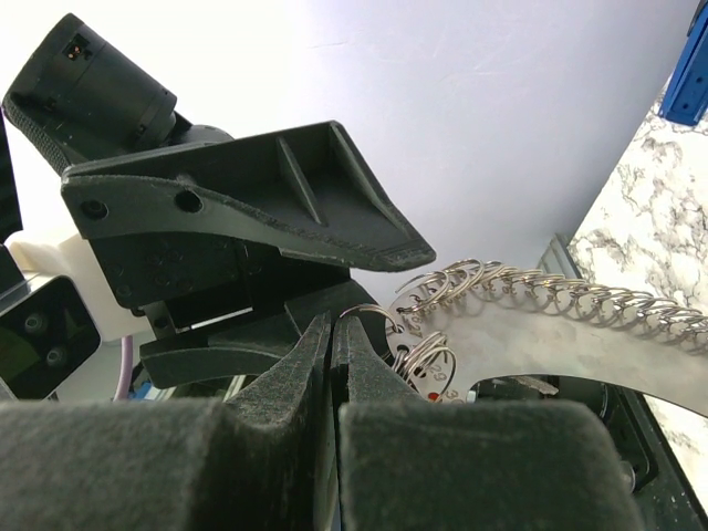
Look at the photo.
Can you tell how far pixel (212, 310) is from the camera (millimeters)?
Looks like 191 millimeters.
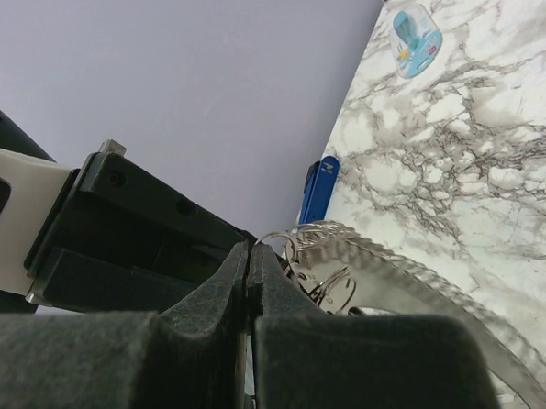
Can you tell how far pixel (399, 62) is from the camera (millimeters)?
Looks like 607 millimeters.
